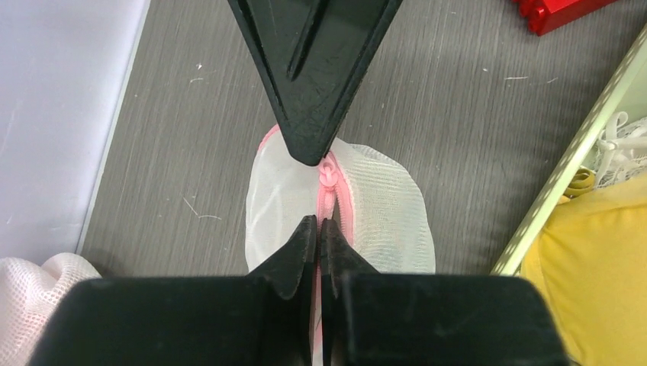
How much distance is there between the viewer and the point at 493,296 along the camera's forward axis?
33 mm

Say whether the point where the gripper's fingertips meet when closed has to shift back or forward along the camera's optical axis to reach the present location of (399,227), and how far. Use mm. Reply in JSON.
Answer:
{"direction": "forward", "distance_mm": 29}

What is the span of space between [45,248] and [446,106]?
1.597 ft

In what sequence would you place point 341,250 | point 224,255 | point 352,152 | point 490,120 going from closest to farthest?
point 341,250
point 352,152
point 490,120
point 224,255

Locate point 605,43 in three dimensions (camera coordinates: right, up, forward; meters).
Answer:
(0.222, 0.111, 0.256)

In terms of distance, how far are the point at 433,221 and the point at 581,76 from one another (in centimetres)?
16.3

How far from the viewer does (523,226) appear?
9.27 inches

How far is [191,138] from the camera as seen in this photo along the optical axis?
37.3cm

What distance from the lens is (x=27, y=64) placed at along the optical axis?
0.348 m

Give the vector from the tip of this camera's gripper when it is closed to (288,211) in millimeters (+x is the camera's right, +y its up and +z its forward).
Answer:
(-16, 4, 28)

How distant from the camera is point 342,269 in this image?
87mm

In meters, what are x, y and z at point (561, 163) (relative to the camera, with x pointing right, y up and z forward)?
(0.171, 0.015, 0.233)

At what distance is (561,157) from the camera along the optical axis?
0.248m

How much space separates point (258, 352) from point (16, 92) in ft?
1.502

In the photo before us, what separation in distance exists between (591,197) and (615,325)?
77mm

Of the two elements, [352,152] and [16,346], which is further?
[16,346]

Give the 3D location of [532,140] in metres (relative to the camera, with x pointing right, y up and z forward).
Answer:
(0.169, 0.036, 0.263)

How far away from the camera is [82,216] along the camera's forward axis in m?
0.423

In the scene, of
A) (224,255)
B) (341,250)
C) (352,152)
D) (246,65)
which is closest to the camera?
(341,250)

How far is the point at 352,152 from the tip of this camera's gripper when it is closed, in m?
0.041

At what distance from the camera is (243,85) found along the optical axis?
36.1cm

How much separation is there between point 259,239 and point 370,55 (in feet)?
0.415

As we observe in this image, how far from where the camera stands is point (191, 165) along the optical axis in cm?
36.9

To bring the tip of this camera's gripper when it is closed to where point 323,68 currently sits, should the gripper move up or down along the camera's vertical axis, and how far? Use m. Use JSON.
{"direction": "up", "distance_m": 0.060}

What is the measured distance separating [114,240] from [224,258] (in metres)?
0.158

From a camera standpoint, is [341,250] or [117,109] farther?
[117,109]

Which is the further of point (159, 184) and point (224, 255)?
point (159, 184)
